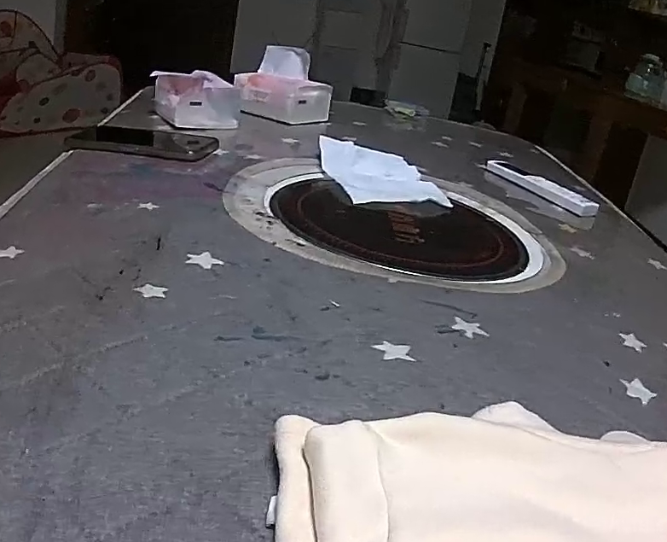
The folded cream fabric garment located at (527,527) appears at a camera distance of 22 cm.
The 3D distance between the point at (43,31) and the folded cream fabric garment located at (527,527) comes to 429 cm.
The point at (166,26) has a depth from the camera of 455 cm.
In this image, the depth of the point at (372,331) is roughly 38 cm.
